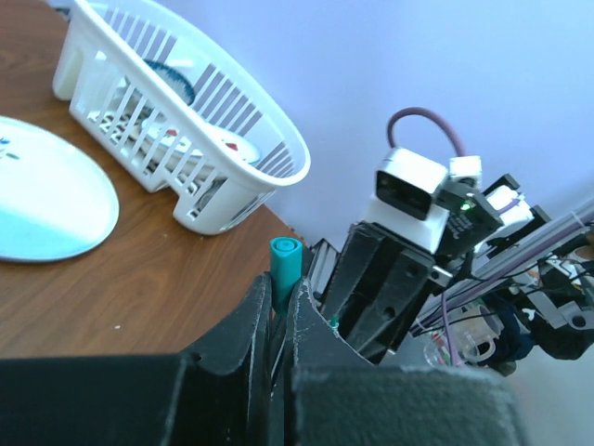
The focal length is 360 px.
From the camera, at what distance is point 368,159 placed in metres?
0.755

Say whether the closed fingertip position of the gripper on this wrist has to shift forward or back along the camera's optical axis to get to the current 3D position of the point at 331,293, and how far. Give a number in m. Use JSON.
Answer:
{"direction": "forward", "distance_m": 0.104}

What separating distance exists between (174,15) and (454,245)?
63.9 centimetres

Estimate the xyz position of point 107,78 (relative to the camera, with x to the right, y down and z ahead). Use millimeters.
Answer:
(-268, -202, 491)

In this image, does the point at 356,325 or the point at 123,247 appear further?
the point at 123,247

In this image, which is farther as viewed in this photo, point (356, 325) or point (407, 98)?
point (407, 98)

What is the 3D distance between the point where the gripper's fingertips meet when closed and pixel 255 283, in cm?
1.9

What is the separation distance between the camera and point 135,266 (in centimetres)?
44.9

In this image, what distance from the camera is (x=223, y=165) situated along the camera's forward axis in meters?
0.466

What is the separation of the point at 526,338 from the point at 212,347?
152.8 cm

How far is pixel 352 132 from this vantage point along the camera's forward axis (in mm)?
739

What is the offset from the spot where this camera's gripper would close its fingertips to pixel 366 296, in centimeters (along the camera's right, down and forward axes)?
(5.5, 2.8, 11.9)

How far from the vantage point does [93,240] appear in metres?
0.420

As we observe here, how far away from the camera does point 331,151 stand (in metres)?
0.766

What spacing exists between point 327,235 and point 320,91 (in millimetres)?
321

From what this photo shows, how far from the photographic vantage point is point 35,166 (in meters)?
0.429

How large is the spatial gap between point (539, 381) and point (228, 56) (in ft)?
9.051

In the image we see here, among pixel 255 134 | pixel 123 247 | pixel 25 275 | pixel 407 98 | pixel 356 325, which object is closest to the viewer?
pixel 356 325

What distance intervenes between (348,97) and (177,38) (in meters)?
0.345

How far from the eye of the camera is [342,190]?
0.797 metres

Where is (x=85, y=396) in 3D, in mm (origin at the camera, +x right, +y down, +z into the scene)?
(-19, 15, 31)

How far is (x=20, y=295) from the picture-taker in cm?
34.0

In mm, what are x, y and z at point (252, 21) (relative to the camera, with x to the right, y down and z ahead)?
(-97, -397, 698)

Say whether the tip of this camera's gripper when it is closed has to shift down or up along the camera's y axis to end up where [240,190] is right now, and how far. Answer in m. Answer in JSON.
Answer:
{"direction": "up", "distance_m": 0.072}

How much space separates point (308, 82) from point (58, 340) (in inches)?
23.58

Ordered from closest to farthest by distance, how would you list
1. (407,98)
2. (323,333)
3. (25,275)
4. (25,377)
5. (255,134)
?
1. (25,377)
2. (323,333)
3. (25,275)
4. (407,98)
5. (255,134)

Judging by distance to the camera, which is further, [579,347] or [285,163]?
[579,347]
